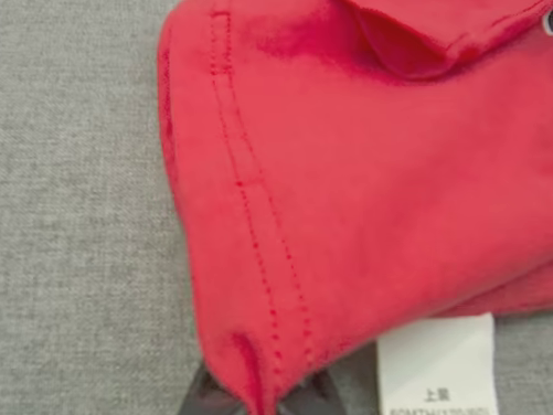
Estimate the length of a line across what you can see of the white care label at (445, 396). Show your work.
Actual span ~ 2.5 cm
Edges: (377, 403), (496, 392)
Span in pixels = sqrt((496 - 377)**2 + (403 - 392)**2) = 120 px
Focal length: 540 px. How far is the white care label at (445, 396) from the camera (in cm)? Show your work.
Depth = focal length * actual span / span in pixels = 540 * 2.5 / 120 = 11.2 cm
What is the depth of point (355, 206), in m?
0.12
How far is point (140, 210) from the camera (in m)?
0.14
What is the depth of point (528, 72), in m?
0.17
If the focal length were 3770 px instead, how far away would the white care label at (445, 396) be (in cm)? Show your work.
Depth = focal length * actual span / span in pixels = 3770 * 2.5 / 120 = 78.5 cm
